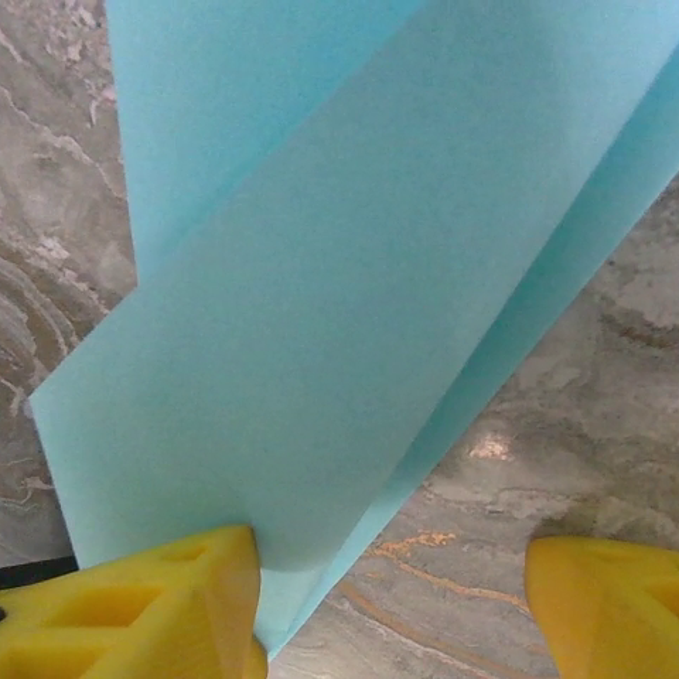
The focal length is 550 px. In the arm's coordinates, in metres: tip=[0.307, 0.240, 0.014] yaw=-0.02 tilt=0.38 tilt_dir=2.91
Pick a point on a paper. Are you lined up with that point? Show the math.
Paper: at (313, 333)
Where the gripper would land: (416, 534)
Offset right in the picture ≈ -0.015 m
Offset up in the picture ≈ 0.038 m
Picture right, in the arm's axes = (cos(yaw), sin(yaw)) = (cos(-0.02), sin(-0.02)) = (1.000, -0.020)
Picture up, in the arm's axes = (-sin(yaw), cos(yaw)) = (0.020, 1.000)
Move = offset right · picture right + offset up · picture up = -0.015 · (1.000, -0.020) + 0.038 · (0.020, 1.000) = (-0.014, 0.038) m
Goal = tip + move = (0.307, 0.240) + (-0.014, 0.038) = (0.293, 0.278) m
Distance to move = √((-0.014)² + 0.038²) = 0.040 m
Lined up (within 0.02 m)? 0.040 ≥ 0.02, so no
